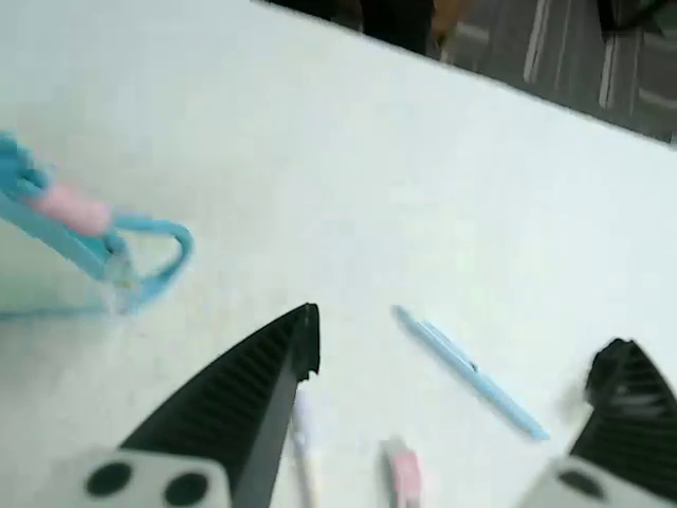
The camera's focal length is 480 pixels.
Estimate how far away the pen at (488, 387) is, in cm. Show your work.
True size: about 13.8 cm
Edge pixels: (396, 306), (547, 439)
Size in pixels = sqrt((547 - 396)^2 + (439 - 306)^2) = 201 px
Distance from the camera = focal length * true size / size in pixels = 480 * 13.8 / 201 = 33.0 cm
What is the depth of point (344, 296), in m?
0.339
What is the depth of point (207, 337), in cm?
31.6
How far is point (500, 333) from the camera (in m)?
0.350
